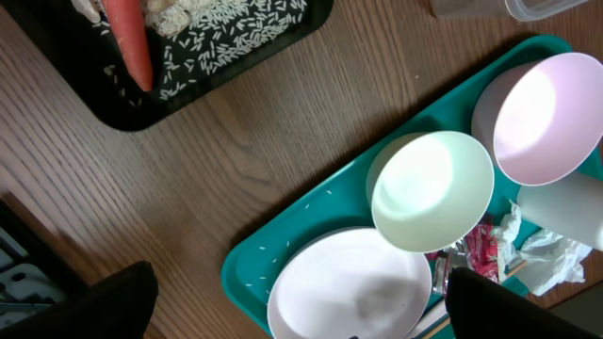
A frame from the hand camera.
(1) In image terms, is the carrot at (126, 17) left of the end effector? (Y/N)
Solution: Y
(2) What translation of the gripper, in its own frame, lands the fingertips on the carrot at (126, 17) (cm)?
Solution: Using the gripper's own axes, the move from the fingertips to the carrot at (126, 17) is 11.7 cm to the left, 7.5 cm up and 15.6 cm forward.
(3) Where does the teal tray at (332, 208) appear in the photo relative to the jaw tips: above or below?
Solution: In the photo, the teal tray at (332, 208) is above the jaw tips.
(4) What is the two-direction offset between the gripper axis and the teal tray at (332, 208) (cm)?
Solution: To line the gripper up with the teal tray at (332, 208) in its own frame, it should move 3.0 cm to the right and 9.9 cm down.
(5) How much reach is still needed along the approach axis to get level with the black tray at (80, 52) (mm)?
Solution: That'd be 166 mm.
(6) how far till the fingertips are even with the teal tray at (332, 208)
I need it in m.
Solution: The teal tray at (332, 208): 0.190 m.
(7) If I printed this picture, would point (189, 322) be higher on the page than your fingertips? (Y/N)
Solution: N.
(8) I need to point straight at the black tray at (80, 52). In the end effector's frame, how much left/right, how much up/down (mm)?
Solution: Move 162 mm to the left and 52 mm up.
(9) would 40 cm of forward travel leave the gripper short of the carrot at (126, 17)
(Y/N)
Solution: N
